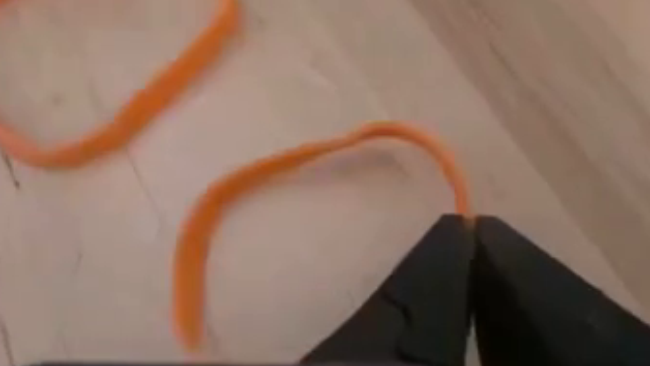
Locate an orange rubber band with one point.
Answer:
(298, 175)

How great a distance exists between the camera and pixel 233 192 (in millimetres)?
130

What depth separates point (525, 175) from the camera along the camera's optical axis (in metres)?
0.12

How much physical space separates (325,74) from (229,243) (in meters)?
0.04

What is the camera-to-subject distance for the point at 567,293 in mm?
72

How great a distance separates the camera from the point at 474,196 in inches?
4.80

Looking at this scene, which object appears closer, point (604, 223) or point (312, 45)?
point (604, 223)

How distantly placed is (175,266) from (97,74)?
0.05 meters

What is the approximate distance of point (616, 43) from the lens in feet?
0.42

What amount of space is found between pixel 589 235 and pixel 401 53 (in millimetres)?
55

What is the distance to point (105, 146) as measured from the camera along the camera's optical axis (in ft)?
0.45

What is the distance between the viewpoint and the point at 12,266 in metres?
0.13

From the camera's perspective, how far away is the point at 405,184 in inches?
4.92

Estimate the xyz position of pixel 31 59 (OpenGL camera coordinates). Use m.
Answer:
(-0.064, 0.028, -0.148)

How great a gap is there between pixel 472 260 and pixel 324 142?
0.171 feet

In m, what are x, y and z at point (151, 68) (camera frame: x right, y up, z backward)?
(-0.037, 0.025, -0.143)

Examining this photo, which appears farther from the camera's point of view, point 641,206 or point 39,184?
point 39,184
